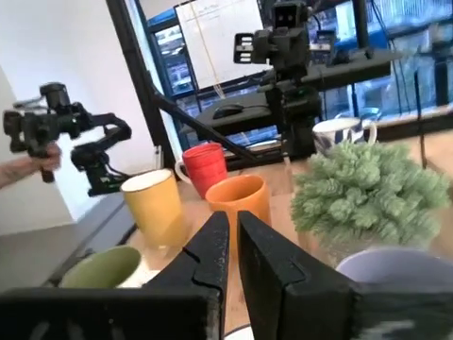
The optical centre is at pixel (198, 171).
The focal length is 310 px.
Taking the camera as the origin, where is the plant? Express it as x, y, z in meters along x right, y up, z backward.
[0.164, -0.024, -0.299]
